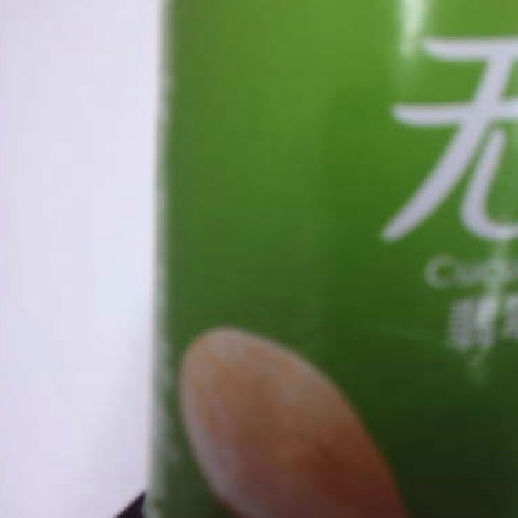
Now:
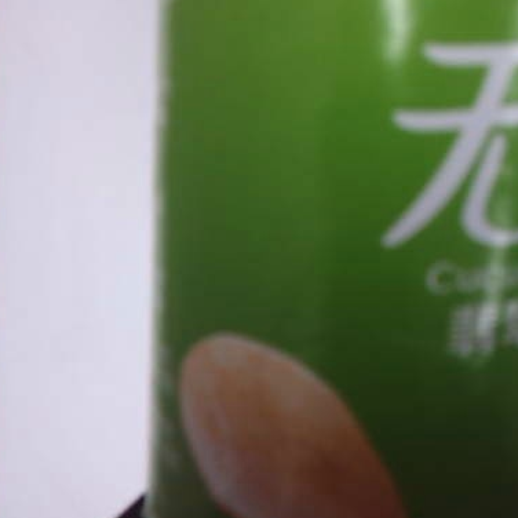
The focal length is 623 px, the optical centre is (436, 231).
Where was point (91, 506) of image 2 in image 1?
[50, 375]
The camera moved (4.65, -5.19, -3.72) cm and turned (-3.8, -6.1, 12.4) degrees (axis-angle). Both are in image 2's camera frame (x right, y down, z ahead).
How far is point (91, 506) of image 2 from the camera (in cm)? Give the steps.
Same point in image 1: (50, 375)
Lens distortion: small
With the camera's turn undone = (50, 375) rotated by (3.8, 6.1, -12.4) degrees = (173, 393)
Disparity in y = 393 - 506 = -113 px
Pixels from centre = 393 - 231 = 162 px
Depth = (focal length × move down - pixels from centre × move ahead) / disparity = (623 × (-5.19) - 162 × (-3.72)) / (-113) = (-3233.37 - (-602.64)) / (-113) = -2630.73 / (-113) = 23.3 cm
